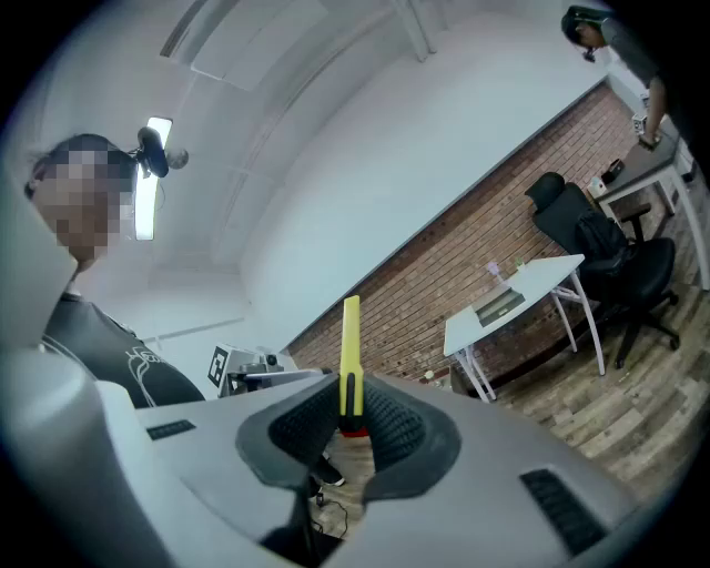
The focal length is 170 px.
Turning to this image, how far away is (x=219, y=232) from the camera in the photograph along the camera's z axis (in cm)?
191.1

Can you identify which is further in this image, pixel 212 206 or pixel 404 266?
pixel 212 206

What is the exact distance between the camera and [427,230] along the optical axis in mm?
1234

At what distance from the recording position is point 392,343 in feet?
4.733

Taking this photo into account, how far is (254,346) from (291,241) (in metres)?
1.484

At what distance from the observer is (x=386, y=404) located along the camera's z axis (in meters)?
0.074

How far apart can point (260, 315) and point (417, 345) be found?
7.114ft

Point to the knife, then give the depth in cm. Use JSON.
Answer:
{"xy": [350, 353], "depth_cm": 11.4}

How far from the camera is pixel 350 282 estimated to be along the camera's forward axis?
1.469m

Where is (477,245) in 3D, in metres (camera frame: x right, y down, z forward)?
(0.893, -0.294, 1.054)

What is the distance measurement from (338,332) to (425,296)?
0.949m

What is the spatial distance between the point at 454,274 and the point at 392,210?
27.06 inches

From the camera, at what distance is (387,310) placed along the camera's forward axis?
145.1 centimetres

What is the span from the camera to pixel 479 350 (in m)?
1.056

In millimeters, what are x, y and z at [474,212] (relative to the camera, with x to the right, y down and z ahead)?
(886, -549, 1043)

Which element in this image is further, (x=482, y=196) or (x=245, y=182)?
(x=245, y=182)

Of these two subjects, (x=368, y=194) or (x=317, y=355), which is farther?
(x=317, y=355)

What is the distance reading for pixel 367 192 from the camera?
1.317m
